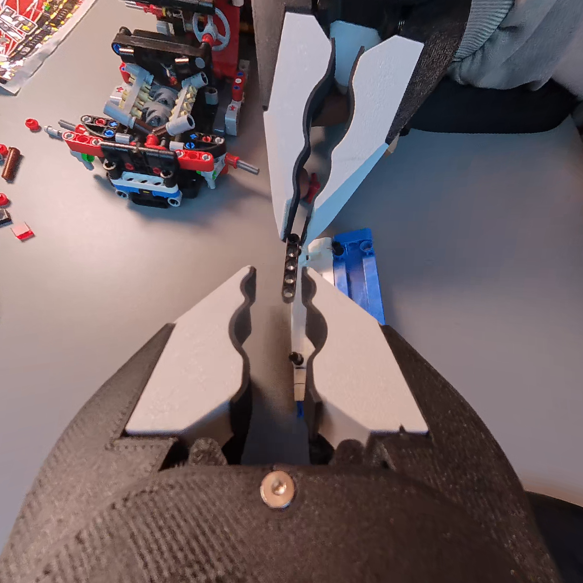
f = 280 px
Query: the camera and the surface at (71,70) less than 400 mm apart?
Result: Yes.
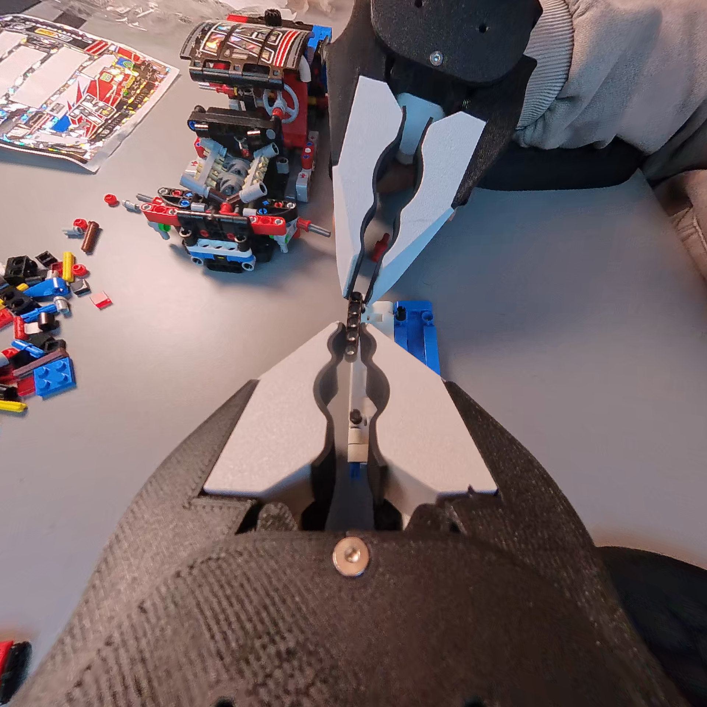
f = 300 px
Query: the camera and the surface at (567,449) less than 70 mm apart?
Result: No.
